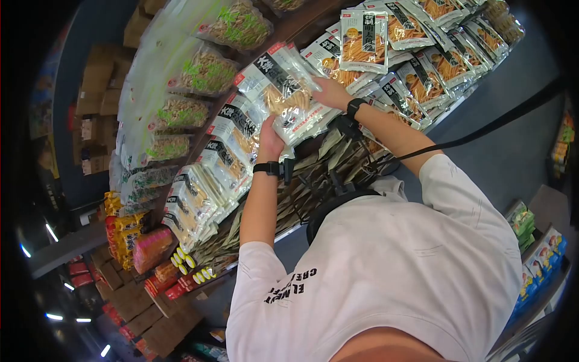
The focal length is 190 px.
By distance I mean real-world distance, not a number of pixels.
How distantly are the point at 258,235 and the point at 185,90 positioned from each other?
0.464 meters

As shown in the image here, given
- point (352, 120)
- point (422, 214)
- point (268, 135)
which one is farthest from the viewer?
point (268, 135)

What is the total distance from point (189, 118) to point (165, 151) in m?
0.158

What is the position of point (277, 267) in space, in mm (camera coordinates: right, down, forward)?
(-42, 159, 330)

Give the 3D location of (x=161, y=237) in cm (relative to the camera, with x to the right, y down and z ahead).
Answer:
(-90.9, 34.5, 93.0)

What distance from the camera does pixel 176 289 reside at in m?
1.351

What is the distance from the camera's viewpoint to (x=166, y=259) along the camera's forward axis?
1230 millimetres

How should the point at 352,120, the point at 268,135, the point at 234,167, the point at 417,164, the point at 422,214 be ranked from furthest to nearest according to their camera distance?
1. the point at 234,167
2. the point at 268,135
3. the point at 352,120
4. the point at 417,164
5. the point at 422,214

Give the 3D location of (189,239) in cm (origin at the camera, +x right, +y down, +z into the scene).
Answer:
(-68.5, 34.3, 96.8)

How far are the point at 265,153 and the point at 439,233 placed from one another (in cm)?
41.2

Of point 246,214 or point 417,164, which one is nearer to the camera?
point 417,164

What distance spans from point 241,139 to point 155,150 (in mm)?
328

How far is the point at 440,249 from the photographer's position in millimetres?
158

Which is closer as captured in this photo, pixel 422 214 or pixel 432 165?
pixel 422 214

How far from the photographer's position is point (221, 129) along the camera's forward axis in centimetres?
63.6

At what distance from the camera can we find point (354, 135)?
396mm

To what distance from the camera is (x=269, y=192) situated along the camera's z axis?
16.97 inches

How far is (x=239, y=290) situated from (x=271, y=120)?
0.419 m

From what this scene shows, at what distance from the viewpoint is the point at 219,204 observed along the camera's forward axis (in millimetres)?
753

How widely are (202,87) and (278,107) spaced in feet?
0.799

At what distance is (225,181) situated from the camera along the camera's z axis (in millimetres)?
774

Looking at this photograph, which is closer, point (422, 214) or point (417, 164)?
point (422, 214)

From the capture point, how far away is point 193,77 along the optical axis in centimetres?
38.9
